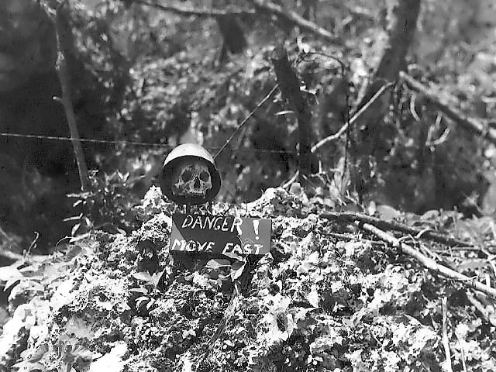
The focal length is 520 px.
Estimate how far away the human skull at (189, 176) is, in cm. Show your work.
Opposite edges: (171, 180), (211, 181)
Physical size: about 11.9 cm
Apparent size = sqrt((211 - 171)^2 + (181 - 180)^2) = 40 px
Distance from the camera = focal length * physical size / apparent size = 520 * 11.9 / 40 = 154.7 cm
